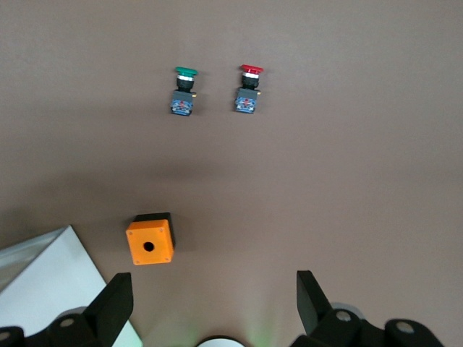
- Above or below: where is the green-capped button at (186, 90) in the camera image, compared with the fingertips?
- Above.
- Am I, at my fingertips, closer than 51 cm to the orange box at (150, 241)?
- Yes.
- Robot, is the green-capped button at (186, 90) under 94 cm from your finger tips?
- Yes.
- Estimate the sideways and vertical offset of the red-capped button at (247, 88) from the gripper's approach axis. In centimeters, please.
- Right: 3.9 cm, then up: 17.0 cm.
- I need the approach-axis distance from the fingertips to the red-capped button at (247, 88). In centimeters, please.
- Approximately 33.8 cm.
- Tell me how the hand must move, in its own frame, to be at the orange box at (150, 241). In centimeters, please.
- Left: 14.2 cm, then down: 10.7 cm, then forward: 35.4 cm.
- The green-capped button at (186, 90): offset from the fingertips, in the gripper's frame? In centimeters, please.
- Left: 6.7 cm, then up: 16.8 cm, then forward: 34.2 cm.
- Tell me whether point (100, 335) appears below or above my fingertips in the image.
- Below.
